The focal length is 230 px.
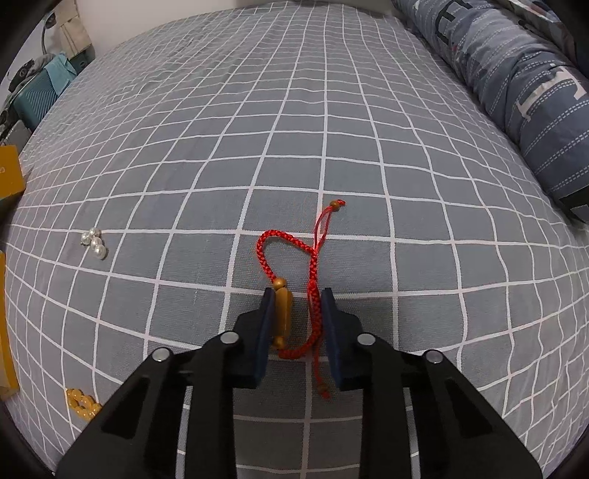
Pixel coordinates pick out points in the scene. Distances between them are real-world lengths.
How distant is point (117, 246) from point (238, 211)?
0.105 meters

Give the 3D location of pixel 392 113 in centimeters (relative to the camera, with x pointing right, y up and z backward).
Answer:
(10.9, 15.1, -22.4)

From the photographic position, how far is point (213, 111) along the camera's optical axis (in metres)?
0.221

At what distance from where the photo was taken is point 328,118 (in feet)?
0.689

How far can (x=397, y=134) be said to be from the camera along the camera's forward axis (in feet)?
0.657

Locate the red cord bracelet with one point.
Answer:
(294, 279)

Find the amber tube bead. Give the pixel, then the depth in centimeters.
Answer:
(285,314), 11.4 centimeters

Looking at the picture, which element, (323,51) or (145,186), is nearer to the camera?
(145,186)

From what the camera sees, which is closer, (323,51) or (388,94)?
(388,94)

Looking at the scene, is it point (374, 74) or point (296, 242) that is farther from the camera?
point (374, 74)

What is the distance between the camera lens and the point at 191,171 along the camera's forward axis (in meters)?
0.170

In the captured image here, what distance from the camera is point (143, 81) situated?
0.992 ft

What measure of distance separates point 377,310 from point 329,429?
7.4 centimetres

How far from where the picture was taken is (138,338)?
0.106 m

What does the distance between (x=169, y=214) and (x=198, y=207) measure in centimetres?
2.5

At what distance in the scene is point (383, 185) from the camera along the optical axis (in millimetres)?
164

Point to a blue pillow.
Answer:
[515,85]

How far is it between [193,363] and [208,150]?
0.178m

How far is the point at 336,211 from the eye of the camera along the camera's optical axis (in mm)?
151

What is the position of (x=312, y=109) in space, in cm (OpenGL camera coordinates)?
(1.3, 14.3, -22.0)
